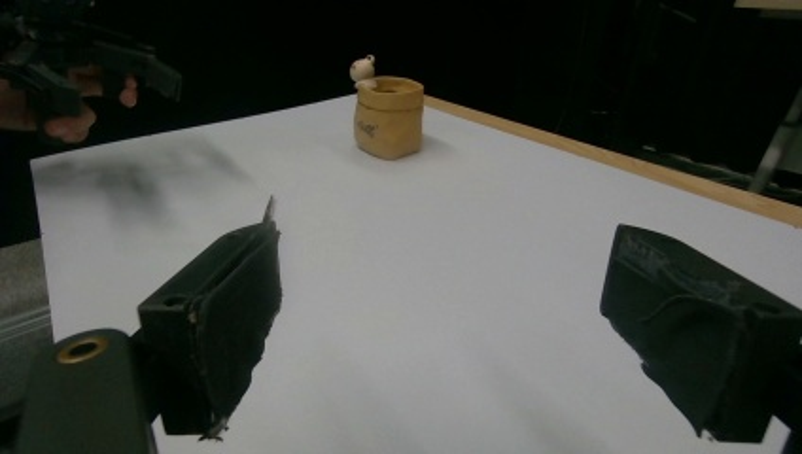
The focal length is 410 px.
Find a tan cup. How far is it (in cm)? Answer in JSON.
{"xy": [388, 116], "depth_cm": 44.6}
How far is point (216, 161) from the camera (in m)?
0.473
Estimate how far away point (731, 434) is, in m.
0.065
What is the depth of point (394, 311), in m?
0.267
